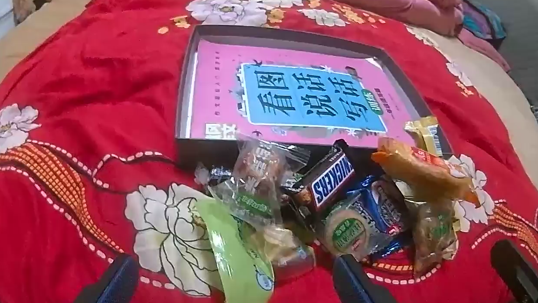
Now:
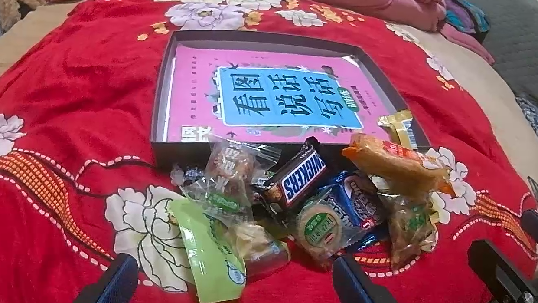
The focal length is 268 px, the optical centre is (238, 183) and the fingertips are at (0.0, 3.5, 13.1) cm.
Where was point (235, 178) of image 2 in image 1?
[266, 179]
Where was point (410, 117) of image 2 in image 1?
[436, 123]
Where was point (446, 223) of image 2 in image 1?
[466, 232]
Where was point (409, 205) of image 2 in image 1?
[435, 213]
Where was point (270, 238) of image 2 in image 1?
[298, 243]
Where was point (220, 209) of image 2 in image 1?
[247, 211]
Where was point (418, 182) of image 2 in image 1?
[444, 190]
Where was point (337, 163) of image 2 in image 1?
[364, 167]
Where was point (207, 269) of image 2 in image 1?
[236, 274]
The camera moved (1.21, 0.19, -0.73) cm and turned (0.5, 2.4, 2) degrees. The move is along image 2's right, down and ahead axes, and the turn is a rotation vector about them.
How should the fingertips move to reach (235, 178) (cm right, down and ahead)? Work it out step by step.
Match in image 1: (266, 179)
Lens distortion: small
Without the rotation = (266, 179) rotated by (-0.5, -2.4, -2) degrees = (255, 181)
Parallax in x = 255 − 235 = 20 px
Pixels from centre = 255 − 238 = 17 px
Depth = (focal length × move right − pixels from centre × move ahead) ÷ parallax = (268 × 1.21 − 17 × (-0.73)) ÷ 20 = (324.28 − (-12.41)) ÷ 20 = 336.69 ÷ 20 = 16.8 cm
Right of the camera = (x − centre x) × depth ÷ focal length = (235 − 238) × 16.8 ÷ 268 = -0.2 cm
Down from the camera = (y − centre y) × depth ÷ focal length = (178 − 183) × 16.8 ÷ 268 = -0.3 cm
From the fingertips = (right, down, depth) − fingertips = (-0.2, -0.3, 16.8) − (0.0, 3.5, 13.1) = (-0.2, -3.8, 3.7) cm
Between the fingers? no
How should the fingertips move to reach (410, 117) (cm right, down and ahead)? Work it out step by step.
Match in image 1: (436, 123)
Lens distortion: too large to triangulate
Depth by eye ≈ 22.5 cm
Right of the camera ≈ 17.5 cm
Down from the camera ≈ -6.7 cm
From the fingertips = (right, down, depth) − fingertips = (17.5, -6.7, 22.5) − (0.0, 3.5, 13.1) = (17.5, -10.2, 9.4) cm
Between the fingers? no
